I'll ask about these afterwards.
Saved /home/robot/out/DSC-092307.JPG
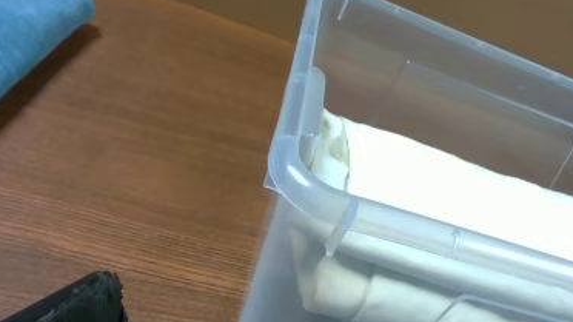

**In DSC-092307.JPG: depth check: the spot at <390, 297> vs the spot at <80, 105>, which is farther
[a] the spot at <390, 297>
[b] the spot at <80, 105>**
b

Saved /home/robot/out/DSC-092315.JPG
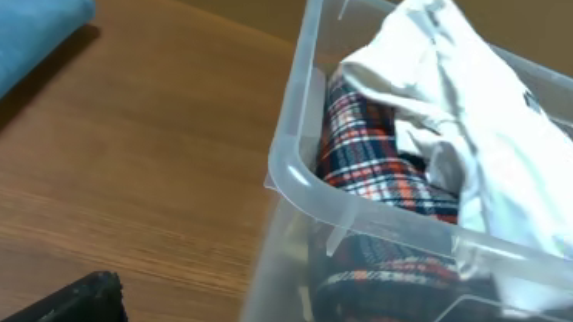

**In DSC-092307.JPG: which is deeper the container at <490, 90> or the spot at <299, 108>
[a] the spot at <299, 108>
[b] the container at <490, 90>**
b

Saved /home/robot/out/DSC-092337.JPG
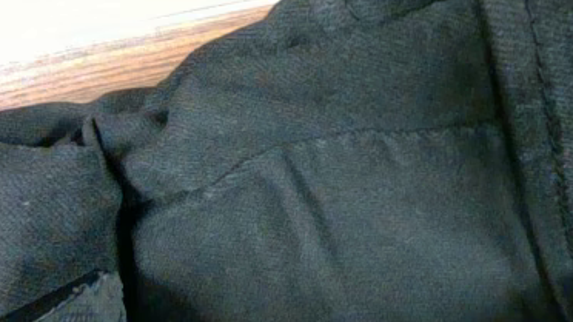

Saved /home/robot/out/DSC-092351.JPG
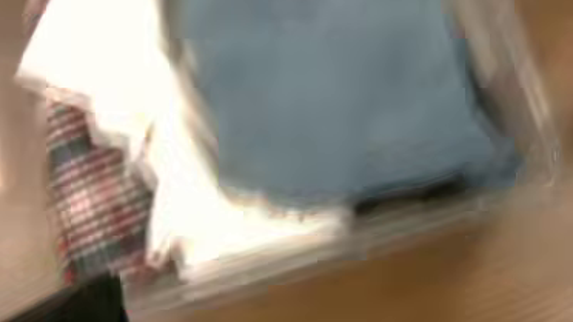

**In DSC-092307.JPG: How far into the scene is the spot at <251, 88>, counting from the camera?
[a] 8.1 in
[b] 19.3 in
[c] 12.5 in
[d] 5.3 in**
b

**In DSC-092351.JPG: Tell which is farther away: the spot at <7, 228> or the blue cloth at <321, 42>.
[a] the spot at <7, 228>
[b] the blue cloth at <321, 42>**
a

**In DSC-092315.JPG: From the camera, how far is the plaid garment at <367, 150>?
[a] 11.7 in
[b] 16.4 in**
a

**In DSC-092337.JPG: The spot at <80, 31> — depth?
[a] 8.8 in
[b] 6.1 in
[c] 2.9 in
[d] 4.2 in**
b

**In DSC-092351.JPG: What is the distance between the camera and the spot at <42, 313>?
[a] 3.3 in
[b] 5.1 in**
a

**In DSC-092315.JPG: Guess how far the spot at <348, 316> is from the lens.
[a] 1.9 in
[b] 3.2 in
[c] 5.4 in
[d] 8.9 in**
d

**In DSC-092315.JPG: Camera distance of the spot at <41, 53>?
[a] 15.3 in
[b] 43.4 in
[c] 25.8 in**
a

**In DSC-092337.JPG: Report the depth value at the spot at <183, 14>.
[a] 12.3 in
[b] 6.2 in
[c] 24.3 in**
b

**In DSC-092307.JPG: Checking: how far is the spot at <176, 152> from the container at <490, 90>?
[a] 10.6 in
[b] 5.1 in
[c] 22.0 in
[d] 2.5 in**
a

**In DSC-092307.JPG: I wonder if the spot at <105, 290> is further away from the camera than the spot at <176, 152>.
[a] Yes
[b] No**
b

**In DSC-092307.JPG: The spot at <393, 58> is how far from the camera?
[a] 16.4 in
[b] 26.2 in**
a

